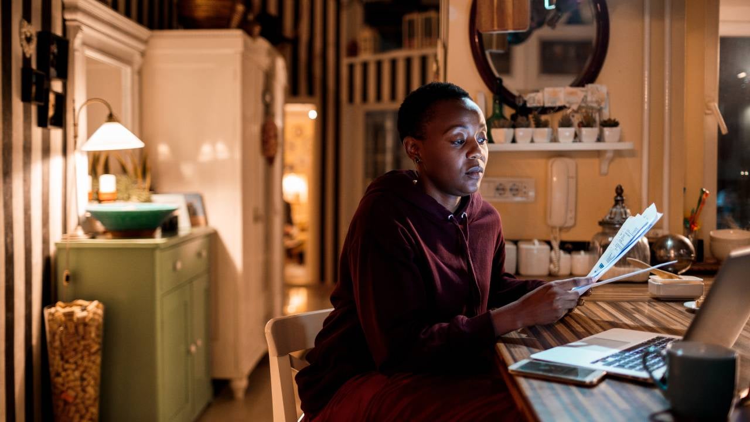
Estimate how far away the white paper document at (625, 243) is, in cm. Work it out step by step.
Endpoints: (655, 205), (590, 278)
Real size ≈ 21.0 cm
Size in pixels = sqrt((655 - 590)^2 + (278 - 205)^2) = 98 px
Focal length ≈ 690 px
Distance = focal length * real size / size in pixels = 690 * 21.0 / 98 = 147.9 cm
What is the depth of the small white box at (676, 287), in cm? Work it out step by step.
Endpoints: (647, 287), (704, 288)
Real size ≈ 15.2 cm
Size in pixels = sqrt((704 - 647)^2 + (288 - 287)^2) = 57 px
Distance = focal length * real size / size in pixels = 690 * 15.2 / 57 = 184.0 cm
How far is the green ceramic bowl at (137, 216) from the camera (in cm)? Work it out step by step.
Endpoints: (86, 210), (178, 207)
Real size ≈ 39.0 cm
Size in pixels = sqrt((178 - 86)^2 + (210 - 207)^2) = 92 px
Distance = focal length * real size / size in pixels = 690 * 39.0 / 92 = 292.5 cm
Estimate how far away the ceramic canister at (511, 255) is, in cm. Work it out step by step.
Endpoints: (511, 241), (510, 274)
Real size ≈ 11.5 cm
Size in pixels = sqrt((511 - 510)^2 + (274 - 241)^2) = 33 px
Distance = focal length * real size / size in pixels = 690 * 11.5 / 33 = 240.5 cm
